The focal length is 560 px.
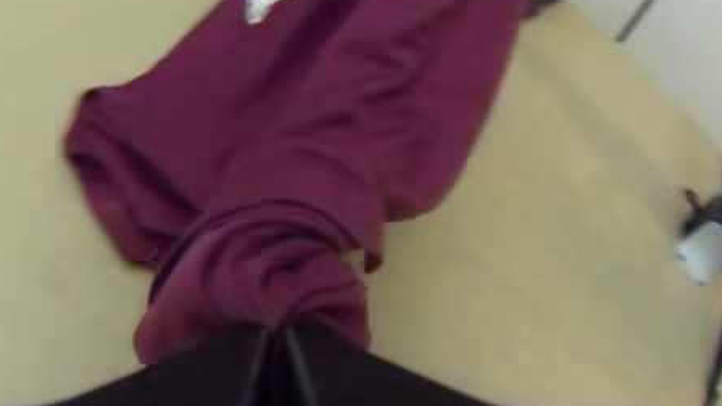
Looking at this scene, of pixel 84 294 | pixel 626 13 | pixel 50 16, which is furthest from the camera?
pixel 626 13

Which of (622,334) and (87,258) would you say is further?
(622,334)

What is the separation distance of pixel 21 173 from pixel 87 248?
0.080m

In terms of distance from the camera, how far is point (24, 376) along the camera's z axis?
27.1cm

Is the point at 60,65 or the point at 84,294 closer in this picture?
the point at 84,294

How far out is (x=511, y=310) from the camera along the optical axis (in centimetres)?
42.1

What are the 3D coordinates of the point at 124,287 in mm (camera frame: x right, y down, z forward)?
(-147, 54, 325)

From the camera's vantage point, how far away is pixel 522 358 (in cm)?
40.1

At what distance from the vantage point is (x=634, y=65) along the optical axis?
74.8 cm

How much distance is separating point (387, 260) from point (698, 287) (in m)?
0.376

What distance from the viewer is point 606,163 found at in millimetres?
576

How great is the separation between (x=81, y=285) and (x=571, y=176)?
0.455 meters

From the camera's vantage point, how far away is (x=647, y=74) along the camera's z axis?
0.744 m

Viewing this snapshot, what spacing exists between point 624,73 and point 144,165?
661 mm

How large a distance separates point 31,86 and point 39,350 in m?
0.221

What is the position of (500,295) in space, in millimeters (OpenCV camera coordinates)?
(111, 72, 425)

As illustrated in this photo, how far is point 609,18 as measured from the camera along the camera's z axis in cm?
144.6

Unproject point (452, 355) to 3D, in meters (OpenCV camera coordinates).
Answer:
(0.066, 0.107, 0.381)

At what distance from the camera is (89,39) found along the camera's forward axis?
0.426 m

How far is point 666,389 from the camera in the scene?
0.434 metres

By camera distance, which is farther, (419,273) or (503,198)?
(503,198)

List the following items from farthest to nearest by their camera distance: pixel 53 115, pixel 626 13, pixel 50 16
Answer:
pixel 626 13 > pixel 50 16 > pixel 53 115
